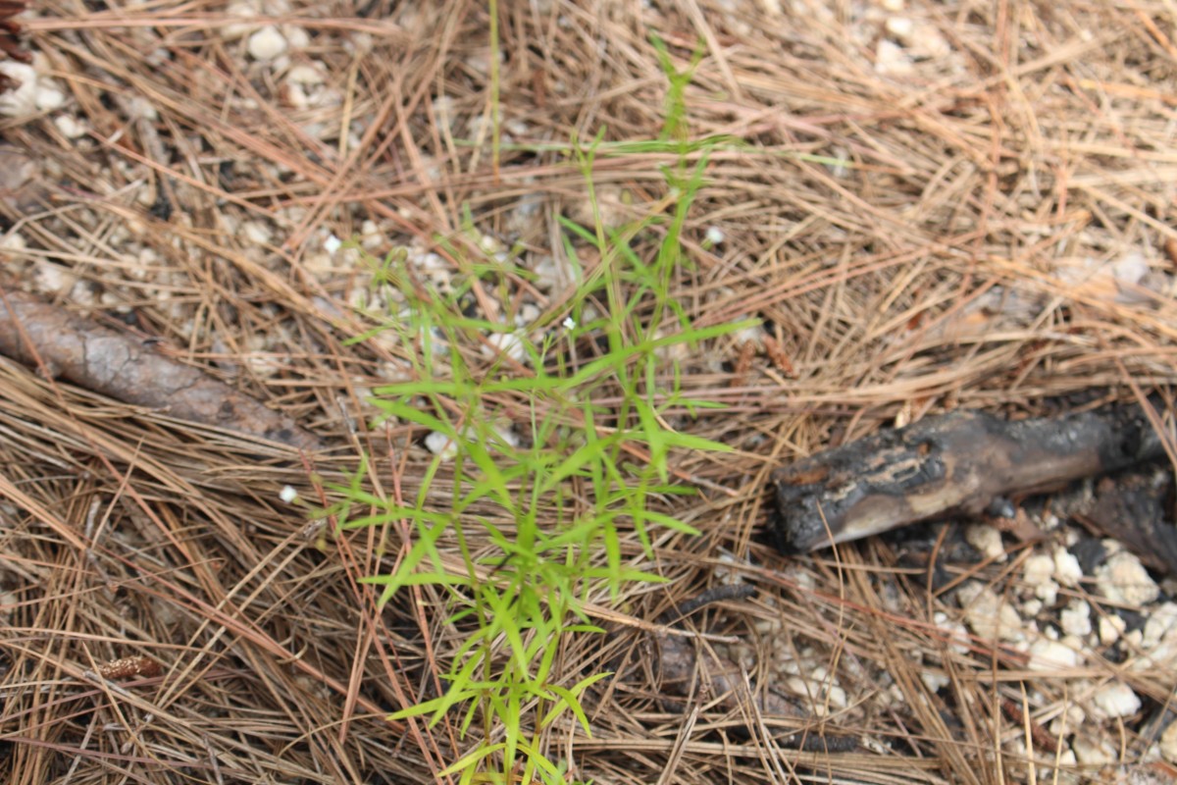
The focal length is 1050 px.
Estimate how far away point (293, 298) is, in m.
0.413
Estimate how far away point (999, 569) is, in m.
0.405
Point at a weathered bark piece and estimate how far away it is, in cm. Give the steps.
Pixel: (947, 470)
Edges: (778, 508), (1149, 427)
Size in pixels = √((1149 - 778)² + (508 - 427)²) = 380 px
Actual size ≈ 14.0 cm
Distance = focal length × actual size / size in pixels = 1050 × 14.0 / 380 = 38.7 cm
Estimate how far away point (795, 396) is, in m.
0.416
